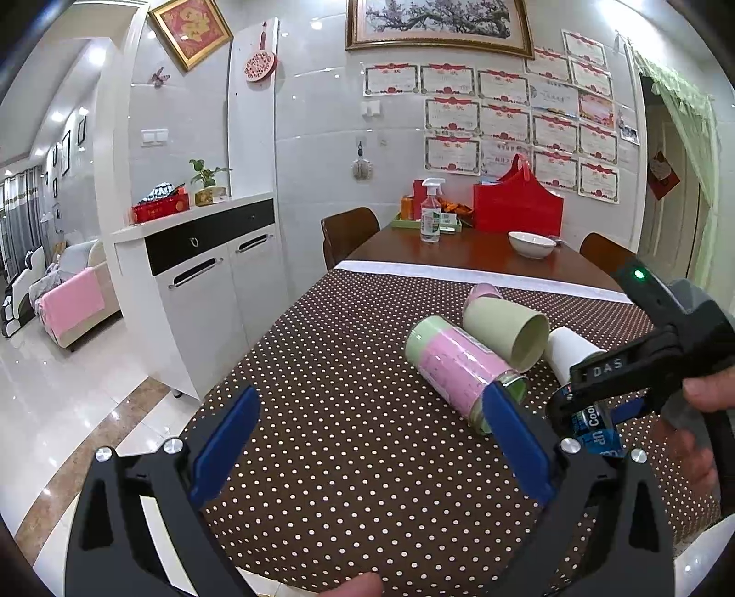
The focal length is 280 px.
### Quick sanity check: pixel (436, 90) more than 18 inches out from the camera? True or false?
True

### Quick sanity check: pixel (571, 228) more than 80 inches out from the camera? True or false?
False

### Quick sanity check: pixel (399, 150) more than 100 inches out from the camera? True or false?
False

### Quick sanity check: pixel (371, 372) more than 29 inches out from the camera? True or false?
False

